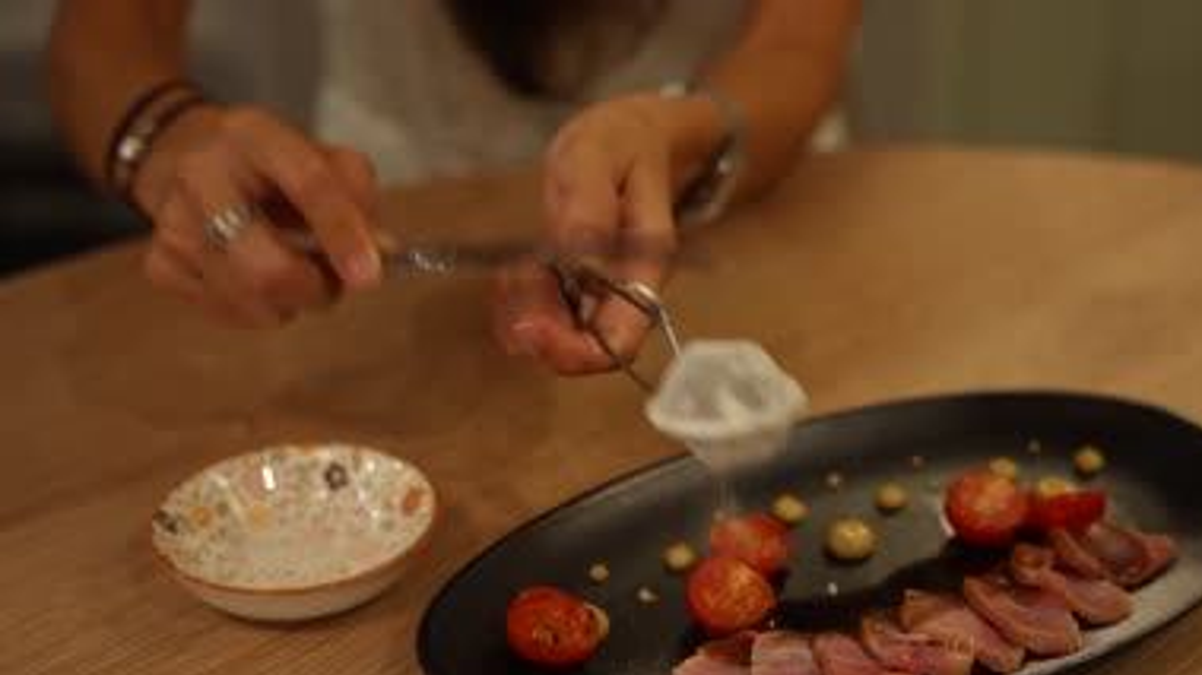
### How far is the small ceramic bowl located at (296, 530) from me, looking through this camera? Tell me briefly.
Maybe 0.847 m.

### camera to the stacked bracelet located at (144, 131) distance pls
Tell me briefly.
That's 0.997 m.

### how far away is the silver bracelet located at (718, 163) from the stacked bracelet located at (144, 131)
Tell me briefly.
About 0.227 m.

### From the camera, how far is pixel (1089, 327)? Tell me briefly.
Estimated at 0.990 m.

